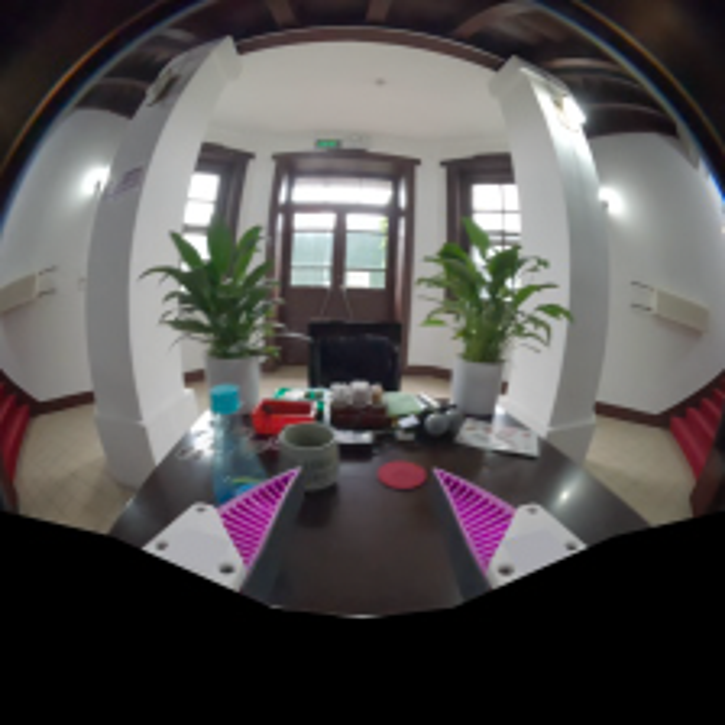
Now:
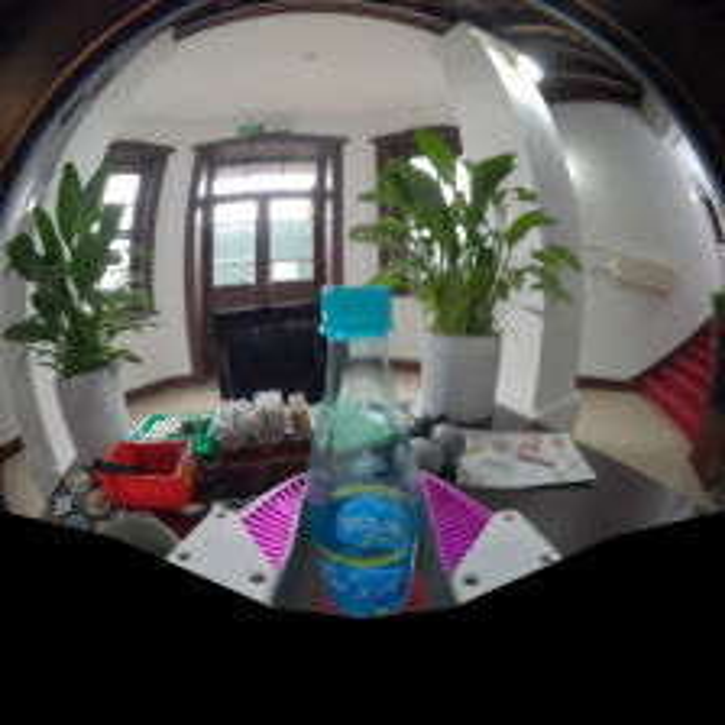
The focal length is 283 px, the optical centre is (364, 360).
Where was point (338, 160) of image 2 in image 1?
[410, 180]
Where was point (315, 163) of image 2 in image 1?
[390, 181]
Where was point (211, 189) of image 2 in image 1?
[292, 196]
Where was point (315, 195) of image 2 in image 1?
[389, 212]
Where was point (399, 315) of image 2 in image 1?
hidden
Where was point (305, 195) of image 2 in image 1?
[380, 211]
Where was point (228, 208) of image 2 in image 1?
[307, 216]
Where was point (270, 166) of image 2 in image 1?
[347, 179]
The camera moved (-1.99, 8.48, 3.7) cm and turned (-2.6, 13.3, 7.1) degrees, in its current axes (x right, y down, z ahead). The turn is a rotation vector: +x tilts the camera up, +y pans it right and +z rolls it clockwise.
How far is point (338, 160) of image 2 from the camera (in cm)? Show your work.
Match in image 1: (410, 180)
Lens distortion: too large to triangulate
Estimated depth ≈ 346.3 cm
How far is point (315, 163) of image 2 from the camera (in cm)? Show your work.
Match in image 1: (390, 181)
Lens distortion: too large to triangulate
Estimated depth ≈ 361.1 cm
